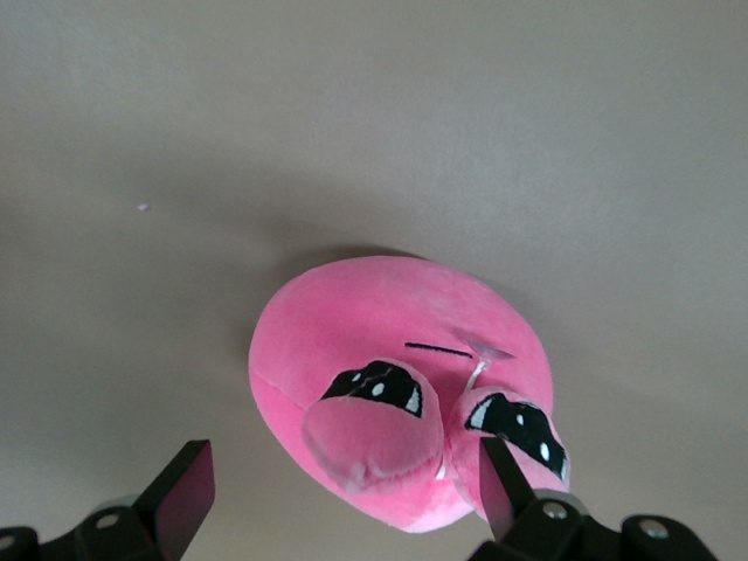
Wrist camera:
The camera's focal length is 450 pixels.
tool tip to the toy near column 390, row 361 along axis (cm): 3.5
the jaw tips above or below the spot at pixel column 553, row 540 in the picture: above
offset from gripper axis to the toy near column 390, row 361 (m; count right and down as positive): (0.017, -0.021)
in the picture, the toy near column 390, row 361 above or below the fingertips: above
